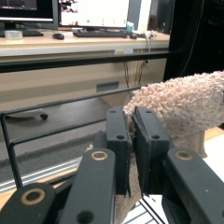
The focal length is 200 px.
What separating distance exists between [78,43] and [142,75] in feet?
2.141

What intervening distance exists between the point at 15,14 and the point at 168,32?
4.914ft

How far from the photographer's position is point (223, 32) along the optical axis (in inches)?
55.32

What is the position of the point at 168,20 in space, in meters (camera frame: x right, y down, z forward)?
(0.614, -1.001, 2.210)

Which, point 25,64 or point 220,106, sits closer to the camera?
point 220,106

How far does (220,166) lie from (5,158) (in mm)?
1318

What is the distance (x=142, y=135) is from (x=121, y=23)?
191.0 cm

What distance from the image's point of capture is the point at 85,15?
5.395 feet

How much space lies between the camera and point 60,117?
1.872 meters

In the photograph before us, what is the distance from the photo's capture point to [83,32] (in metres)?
1.642

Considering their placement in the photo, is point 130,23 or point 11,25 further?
point 130,23

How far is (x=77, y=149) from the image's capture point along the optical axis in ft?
4.940

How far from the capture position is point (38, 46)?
1.204 m

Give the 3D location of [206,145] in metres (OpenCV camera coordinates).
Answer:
(0.292, 0.102, 0.629)

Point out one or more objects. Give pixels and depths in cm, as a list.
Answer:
- towel (184, 106): 14.1 cm

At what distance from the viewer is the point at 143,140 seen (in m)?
0.081

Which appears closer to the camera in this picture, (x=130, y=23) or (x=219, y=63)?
(x=219, y=63)

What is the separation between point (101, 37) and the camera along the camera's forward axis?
159.2 cm
